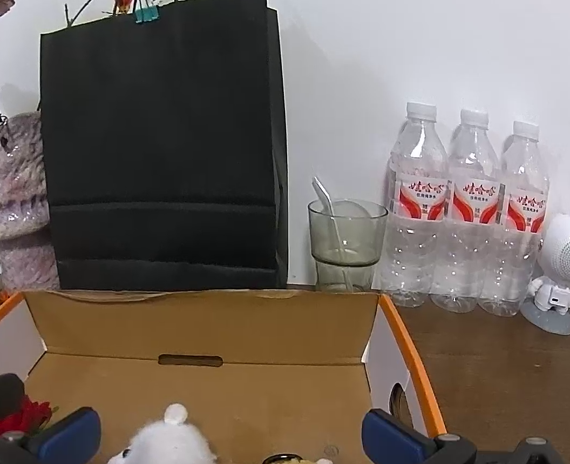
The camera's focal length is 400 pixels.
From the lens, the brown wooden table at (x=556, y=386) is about 11.9 in away.
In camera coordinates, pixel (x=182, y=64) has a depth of 13.2 in.
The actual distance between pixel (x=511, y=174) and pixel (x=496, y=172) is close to 0.7 in.
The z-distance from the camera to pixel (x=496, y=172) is 15.4 in.
